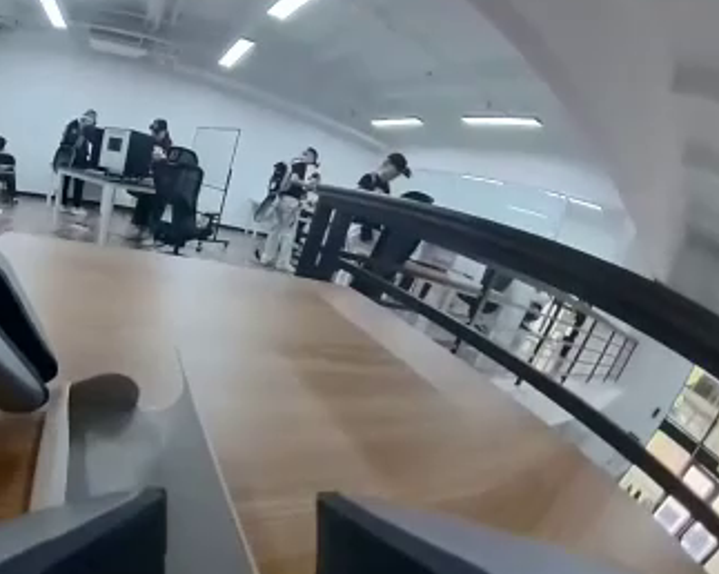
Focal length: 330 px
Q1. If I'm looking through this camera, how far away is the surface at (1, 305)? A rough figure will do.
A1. About 133 mm.

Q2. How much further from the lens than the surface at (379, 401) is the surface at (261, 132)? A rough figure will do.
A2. About 5396 mm.

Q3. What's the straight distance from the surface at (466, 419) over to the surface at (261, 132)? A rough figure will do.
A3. About 6389 mm.

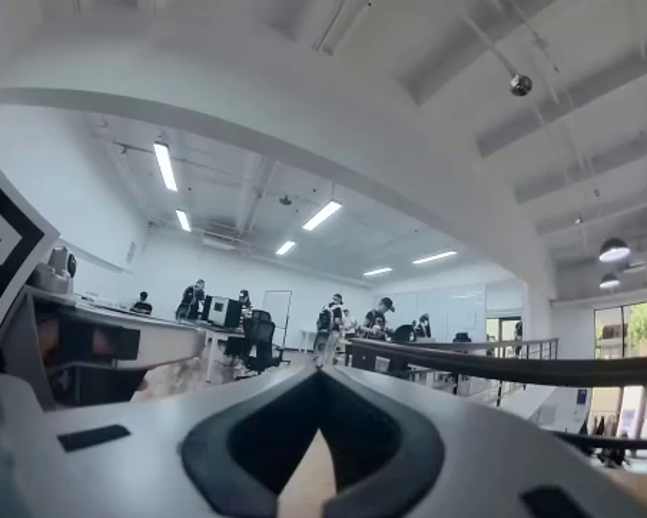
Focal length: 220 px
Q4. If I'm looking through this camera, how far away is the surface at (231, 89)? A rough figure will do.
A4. About 1140 mm.

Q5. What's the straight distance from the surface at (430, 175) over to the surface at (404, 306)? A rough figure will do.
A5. About 4393 mm.

